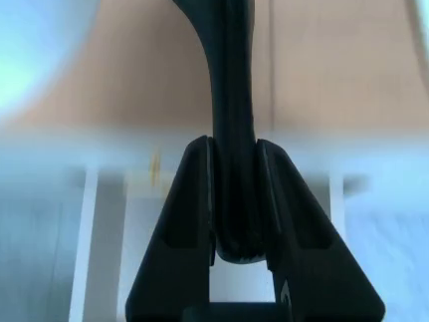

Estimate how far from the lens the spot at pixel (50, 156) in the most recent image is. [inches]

That's 7 inches.

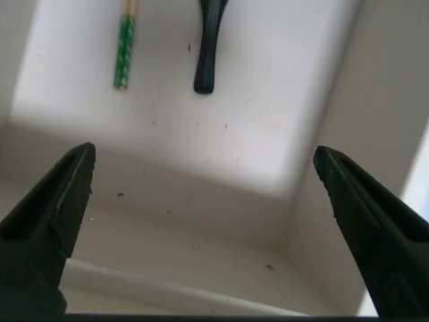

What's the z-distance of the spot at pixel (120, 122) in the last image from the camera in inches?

I'd estimate 12 inches.

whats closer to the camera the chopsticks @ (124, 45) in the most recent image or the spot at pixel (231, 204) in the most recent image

The chopsticks @ (124, 45) in the most recent image.

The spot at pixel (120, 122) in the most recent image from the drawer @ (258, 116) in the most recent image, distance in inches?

roughly 6 inches

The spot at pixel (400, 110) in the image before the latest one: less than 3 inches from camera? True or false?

False.

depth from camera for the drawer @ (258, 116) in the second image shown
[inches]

Somewhere near 13 inches.

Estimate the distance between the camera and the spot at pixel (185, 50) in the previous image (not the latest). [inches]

I'd say 8 inches.

